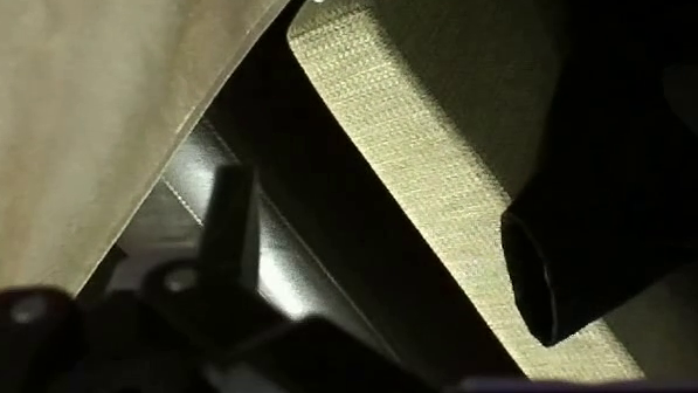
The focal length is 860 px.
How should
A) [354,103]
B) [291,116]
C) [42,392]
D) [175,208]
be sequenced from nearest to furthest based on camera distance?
1. [42,392]
2. [354,103]
3. [291,116]
4. [175,208]

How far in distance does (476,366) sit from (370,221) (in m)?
0.220

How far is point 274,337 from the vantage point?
0.098m

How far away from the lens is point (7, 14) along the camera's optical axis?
14.83 inches

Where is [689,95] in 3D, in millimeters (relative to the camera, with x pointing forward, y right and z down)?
(671, 266, -80)

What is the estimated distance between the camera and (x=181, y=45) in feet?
1.443

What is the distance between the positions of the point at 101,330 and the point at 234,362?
1.07 inches

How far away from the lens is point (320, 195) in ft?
2.729

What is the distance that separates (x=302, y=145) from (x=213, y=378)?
0.723 m

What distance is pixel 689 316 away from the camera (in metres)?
0.846

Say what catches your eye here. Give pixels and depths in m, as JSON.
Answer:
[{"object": "beige sofa", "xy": [399, 109], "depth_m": 0.635}]

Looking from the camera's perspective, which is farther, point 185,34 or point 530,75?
point 530,75

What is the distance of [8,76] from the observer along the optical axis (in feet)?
1.212

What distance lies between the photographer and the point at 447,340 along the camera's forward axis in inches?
36.93

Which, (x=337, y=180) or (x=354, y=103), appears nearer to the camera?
(x=354, y=103)

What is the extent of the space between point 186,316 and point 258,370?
2.0cm

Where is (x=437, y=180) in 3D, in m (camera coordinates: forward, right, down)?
(0.672, 0.069, -0.013)

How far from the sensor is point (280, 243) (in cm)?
81.4
